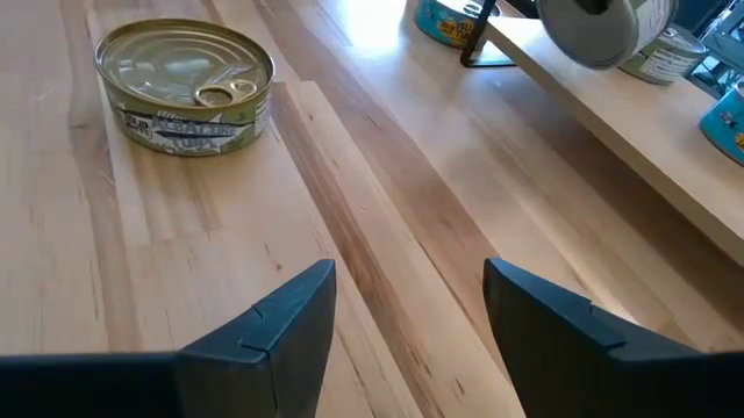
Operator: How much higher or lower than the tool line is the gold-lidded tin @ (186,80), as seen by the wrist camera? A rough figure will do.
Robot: up by 5cm
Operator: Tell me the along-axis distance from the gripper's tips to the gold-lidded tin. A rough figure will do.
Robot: 11cm
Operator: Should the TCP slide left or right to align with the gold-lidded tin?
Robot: left
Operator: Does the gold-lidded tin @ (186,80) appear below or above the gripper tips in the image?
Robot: above
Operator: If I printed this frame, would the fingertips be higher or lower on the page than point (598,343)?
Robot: higher
